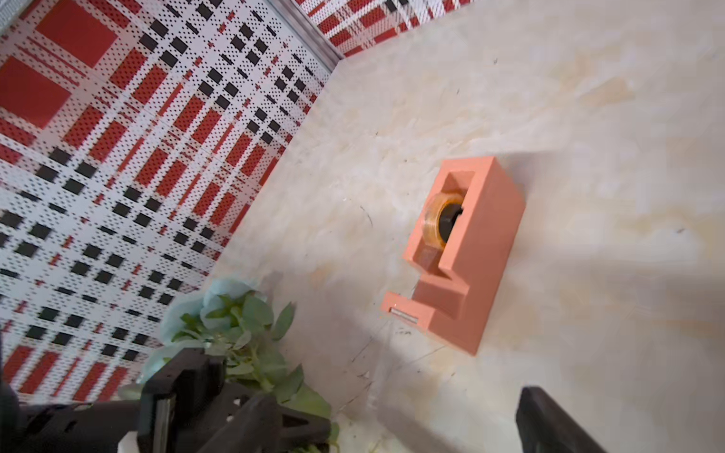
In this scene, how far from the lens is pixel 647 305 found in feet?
0.503

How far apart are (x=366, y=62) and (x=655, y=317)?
61.1 centimetres

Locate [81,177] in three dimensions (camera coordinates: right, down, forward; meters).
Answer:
(-0.462, -0.075, 0.585)

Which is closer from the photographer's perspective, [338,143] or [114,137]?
[338,143]

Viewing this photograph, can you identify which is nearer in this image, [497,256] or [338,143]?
[497,256]

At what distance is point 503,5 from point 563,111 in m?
0.221

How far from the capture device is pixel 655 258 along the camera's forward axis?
16.0cm

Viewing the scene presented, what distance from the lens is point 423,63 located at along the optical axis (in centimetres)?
46.5

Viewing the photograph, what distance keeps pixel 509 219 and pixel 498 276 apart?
38 millimetres

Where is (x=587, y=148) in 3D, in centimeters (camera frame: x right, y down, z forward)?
(16.6, -5.4, 22.0)

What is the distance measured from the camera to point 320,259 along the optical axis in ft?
1.327

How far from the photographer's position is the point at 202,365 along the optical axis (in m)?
0.205

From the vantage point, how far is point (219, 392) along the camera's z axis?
0.735ft

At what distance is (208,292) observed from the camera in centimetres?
40.8

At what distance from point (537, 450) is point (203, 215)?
2.371ft

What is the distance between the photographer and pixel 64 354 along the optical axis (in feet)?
1.967

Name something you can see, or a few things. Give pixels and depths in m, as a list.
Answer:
- tape dispenser [467, 251]: 0.193 m

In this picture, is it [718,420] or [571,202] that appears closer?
[718,420]
